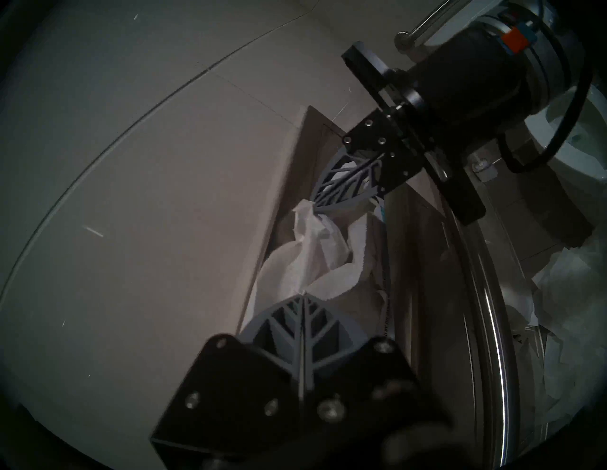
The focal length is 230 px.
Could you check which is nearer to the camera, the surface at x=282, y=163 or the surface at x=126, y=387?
The surface at x=126, y=387 is nearer.
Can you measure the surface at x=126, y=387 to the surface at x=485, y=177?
~1.579 metres
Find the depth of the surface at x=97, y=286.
0.097 metres.
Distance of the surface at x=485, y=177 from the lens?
That's 1.153 metres.
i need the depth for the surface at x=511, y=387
It's about 0.165 metres away.
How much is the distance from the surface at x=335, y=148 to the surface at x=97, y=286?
approx 0.269 metres
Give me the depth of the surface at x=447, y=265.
I'd estimate 0.332 metres.
